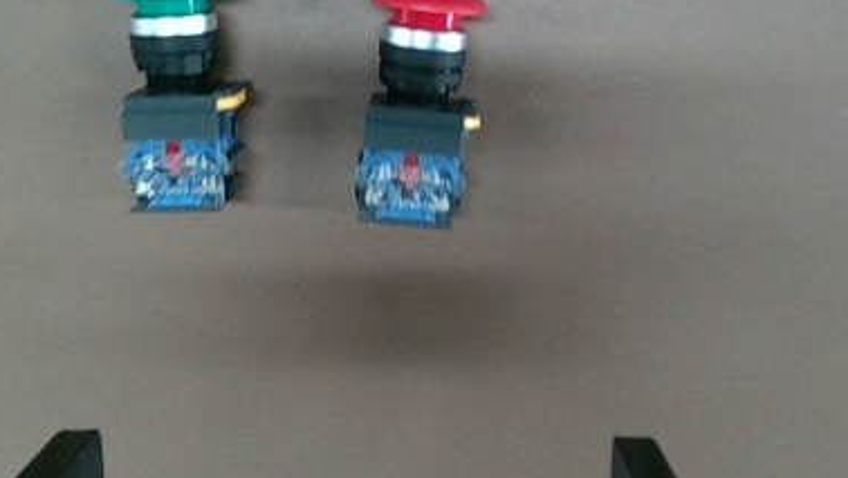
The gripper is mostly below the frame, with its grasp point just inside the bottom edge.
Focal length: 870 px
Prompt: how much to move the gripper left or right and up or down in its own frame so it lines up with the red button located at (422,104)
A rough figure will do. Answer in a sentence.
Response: In the gripper's own frame, pointing the fingers straight at the red button located at (422,104) calls for a shift of 1 cm right and 6 cm up.

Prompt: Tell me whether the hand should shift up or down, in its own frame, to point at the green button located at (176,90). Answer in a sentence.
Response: In the tool frame, pointing straight at the green button located at (176,90) requires the gripper to move up.

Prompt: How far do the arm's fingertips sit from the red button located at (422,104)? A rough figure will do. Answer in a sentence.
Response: The distance separating the red button located at (422,104) from the fingertips is 15 cm.

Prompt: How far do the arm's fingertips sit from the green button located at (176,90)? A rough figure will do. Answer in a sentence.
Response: The distance separating the green button located at (176,90) from the fingertips is 16 cm.

